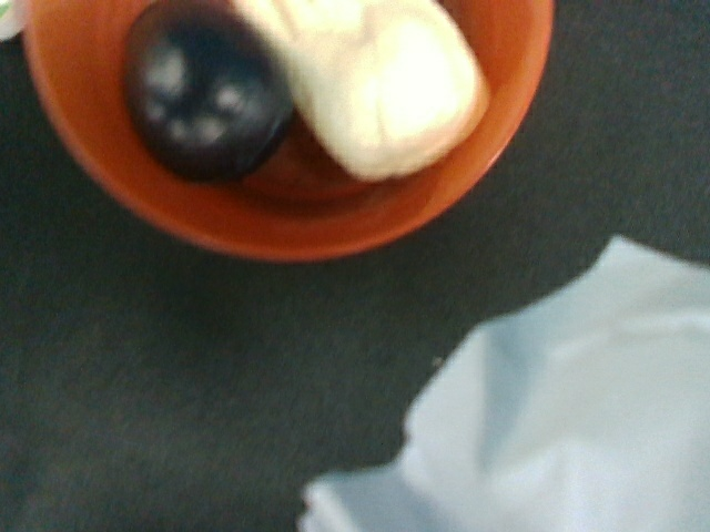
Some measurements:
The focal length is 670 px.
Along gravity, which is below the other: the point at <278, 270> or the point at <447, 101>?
The point at <278, 270>
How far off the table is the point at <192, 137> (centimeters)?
~3.7 cm
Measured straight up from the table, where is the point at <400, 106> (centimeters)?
~3.4 cm
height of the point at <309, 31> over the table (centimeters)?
~2.1 cm
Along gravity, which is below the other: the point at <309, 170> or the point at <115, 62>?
The point at <309, 170>
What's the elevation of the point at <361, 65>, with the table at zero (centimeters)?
~3.0 cm
